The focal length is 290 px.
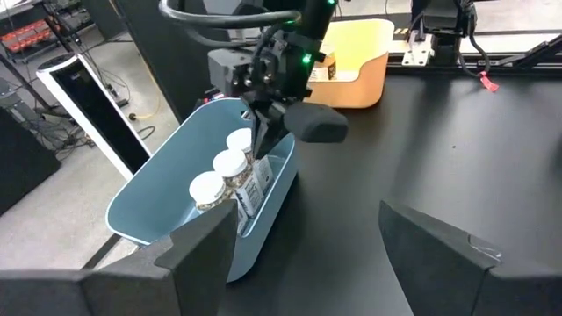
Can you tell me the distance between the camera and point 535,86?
0.53 m

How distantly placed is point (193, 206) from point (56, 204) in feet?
7.03

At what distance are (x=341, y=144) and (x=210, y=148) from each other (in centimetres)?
24.5

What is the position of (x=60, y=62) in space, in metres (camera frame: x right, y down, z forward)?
(-0.849, -0.373, 1.068)

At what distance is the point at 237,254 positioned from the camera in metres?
0.34

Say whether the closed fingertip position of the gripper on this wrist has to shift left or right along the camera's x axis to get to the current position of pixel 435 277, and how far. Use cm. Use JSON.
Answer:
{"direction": "right", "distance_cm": 2.9}

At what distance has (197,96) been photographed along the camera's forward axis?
1.86 metres

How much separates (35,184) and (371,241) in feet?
8.96

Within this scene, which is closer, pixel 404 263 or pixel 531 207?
pixel 404 263

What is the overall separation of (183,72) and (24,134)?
1.34 m

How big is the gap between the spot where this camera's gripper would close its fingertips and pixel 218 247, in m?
0.04

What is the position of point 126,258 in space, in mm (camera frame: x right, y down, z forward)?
(-35, 22, 62)

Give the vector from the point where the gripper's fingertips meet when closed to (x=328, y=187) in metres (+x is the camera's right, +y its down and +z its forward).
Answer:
(0.065, 0.025, 0.362)

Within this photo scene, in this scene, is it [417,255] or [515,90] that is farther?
[515,90]

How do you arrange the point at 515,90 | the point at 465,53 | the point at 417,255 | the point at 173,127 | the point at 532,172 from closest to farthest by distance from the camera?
the point at 417,255 → the point at 532,172 → the point at 515,90 → the point at 465,53 → the point at 173,127

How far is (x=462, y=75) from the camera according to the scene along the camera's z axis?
0.61 meters

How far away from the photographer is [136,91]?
10.239 feet

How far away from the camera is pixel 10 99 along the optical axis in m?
2.12

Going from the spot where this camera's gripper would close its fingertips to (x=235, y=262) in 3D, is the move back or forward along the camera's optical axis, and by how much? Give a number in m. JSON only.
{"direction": "forward", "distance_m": 0.238}

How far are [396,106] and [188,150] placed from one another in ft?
1.36

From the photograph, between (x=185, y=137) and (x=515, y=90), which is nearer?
(x=185, y=137)

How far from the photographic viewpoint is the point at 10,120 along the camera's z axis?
6.387 ft

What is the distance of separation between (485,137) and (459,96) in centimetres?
12.6

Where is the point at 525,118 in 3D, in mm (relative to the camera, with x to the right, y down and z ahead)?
(416, -72, 483)

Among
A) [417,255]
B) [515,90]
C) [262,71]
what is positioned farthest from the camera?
[515,90]

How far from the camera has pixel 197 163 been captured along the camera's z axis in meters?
0.51

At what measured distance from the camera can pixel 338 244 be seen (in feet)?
1.30
